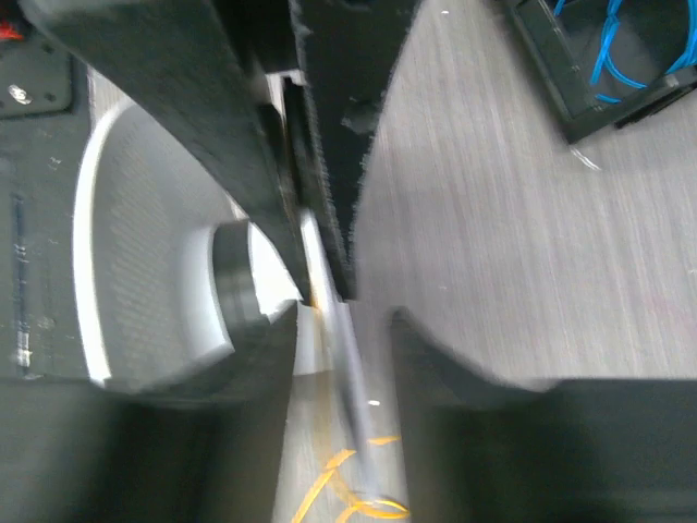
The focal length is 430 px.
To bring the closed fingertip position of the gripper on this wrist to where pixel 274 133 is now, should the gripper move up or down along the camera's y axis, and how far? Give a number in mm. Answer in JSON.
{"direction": "up", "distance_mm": 48}

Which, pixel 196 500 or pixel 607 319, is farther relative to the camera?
pixel 607 319

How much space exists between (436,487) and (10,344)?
1.171ft

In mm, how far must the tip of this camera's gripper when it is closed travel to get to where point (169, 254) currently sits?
72

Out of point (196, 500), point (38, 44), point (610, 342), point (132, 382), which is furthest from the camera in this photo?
point (38, 44)

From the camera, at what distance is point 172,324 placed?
0.520 ft

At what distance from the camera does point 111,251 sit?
0.424ft

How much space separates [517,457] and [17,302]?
0.38m

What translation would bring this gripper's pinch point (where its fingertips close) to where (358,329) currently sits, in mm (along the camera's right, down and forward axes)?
(9, 31, 159)

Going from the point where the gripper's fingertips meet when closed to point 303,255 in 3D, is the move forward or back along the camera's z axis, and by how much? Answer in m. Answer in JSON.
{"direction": "back", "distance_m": 0.025}

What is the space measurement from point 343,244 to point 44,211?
0.31 meters

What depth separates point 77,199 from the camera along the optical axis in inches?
4.92

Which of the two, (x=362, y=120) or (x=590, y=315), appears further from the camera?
(x=590, y=315)

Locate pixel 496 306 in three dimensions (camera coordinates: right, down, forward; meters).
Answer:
(0.106, 0.033, 0.309)

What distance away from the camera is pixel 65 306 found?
0.31 metres

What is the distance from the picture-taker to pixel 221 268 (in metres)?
0.18

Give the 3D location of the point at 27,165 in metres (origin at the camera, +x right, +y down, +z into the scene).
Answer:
(-0.249, -0.074, 0.325)

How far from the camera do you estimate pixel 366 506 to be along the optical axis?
0.967 feet

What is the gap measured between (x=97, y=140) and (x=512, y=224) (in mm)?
269

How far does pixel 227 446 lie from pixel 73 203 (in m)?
0.33

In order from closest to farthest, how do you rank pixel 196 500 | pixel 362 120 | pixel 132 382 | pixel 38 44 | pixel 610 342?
pixel 196 500, pixel 362 120, pixel 132 382, pixel 610 342, pixel 38 44

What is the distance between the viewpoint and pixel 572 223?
0.32m

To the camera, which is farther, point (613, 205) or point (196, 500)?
point (613, 205)

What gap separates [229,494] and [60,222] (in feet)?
1.07

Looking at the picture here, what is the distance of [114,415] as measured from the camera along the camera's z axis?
4.0 cm

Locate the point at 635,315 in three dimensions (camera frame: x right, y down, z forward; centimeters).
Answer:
(20.7, 3.9, 30.6)

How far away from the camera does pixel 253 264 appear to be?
0.584 ft
